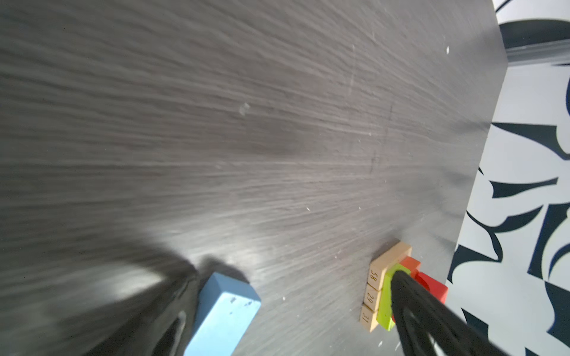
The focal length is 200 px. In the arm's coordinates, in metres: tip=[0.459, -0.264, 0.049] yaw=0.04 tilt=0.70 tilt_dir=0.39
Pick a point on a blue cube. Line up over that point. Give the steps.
Blue cube: pixel (228, 299)
Spot straight below the gripper: (257, 251)
Gap right in the image: about -0.023 m
Gap up in the image: about -0.008 m
Image right, in the arm's axes = (cos(yaw), sin(yaw)) = (cos(0.04), sin(0.04)) = (0.999, 0.040)
Image up, in the arm's axes = (-sin(yaw), cos(yaw)) = (-0.040, 0.999)
Move = gap right * image right + gap up * image up = -0.023 * (0.999, 0.040) + (-0.008) * (-0.040, 0.999) = (-0.023, -0.009) m
Target = tip + move = (0.459, -0.264) + (-0.023, -0.009) = (0.436, -0.273) m
Length of the move = sqrt((-0.023)^2 + (-0.009)^2) = 0.025 m
Already lined up (within 0.02 m)? 0.025 >= 0.02, so no
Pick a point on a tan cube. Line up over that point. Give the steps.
Tan cube: pixel (394, 255)
Spot straight below the gripper: (257, 251)
Gap right in the image: about 0.173 m
Gap up in the image: about -0.076 m
Image right, in the arm's axes = (cos(yaw), sin(yaw)) = (cos(0.04), sin(0.04)) = (0.999, 0.040)
Image up, in the arm's axes = (-sin(yaw), cos(yaw)) = (-0.040, 0.999)
Move = gap right * image right + gap up * image up = 0.173 * (0.999, 0.040) + (-0.076) * (-0.040, 0.999) = (0.176, -0.069) m
Target = tip + move = (0.459, -0.264) + (0.176, -0.069) = (0.635, -0.333) m
Length of the move = sqrt(0.176^2 + (-0.069)^2) = 0.189 m
Already lined up (within 0.02 m)? 0.189 >= 0.02, so no
